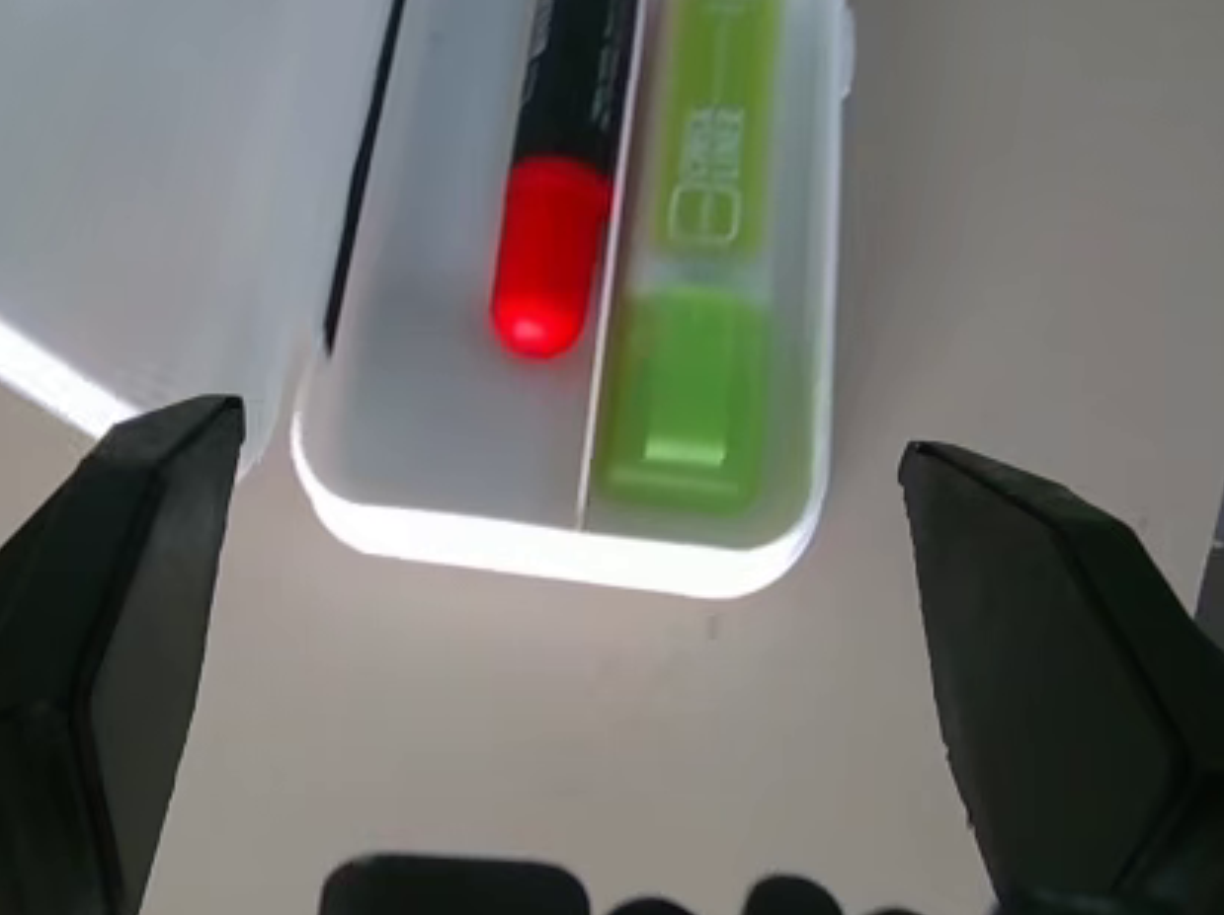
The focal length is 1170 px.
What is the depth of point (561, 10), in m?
0.21
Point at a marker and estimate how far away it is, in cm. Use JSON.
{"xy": [570, 90], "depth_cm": 20.3}
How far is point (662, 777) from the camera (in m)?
0.18
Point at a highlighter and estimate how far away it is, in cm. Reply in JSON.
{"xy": [709, 235], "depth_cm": 19.7}
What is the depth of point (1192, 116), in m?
0.21
